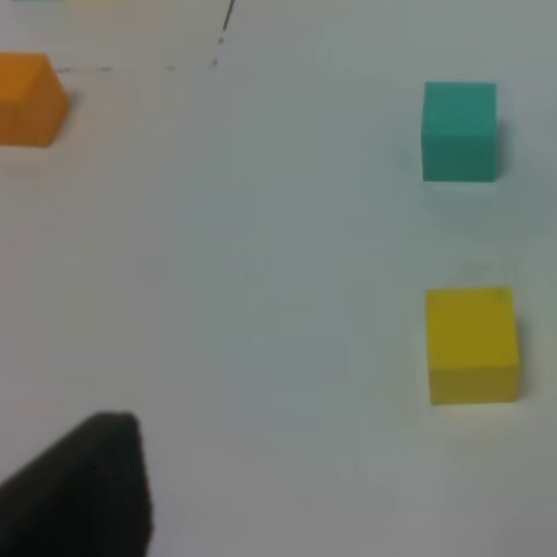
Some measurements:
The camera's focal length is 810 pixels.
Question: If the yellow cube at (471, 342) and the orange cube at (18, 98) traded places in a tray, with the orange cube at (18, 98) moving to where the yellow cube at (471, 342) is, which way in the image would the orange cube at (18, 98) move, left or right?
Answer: Right.

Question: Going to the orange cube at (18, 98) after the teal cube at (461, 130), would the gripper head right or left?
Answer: Left.

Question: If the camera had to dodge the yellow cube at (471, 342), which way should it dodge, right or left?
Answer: Left.

